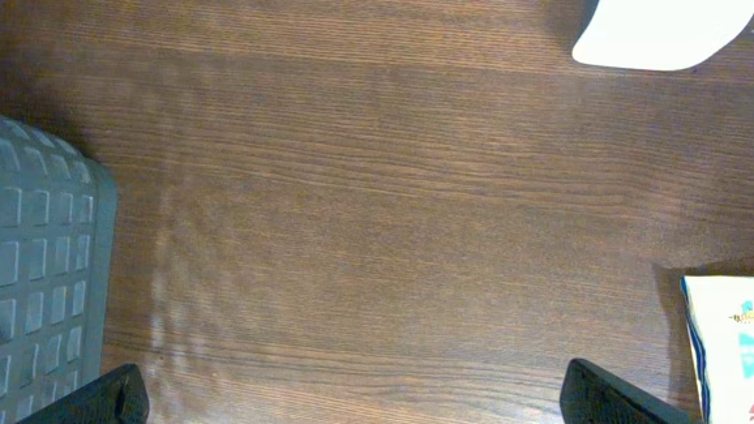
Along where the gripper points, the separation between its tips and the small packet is 6.9 in.
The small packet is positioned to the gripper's right.
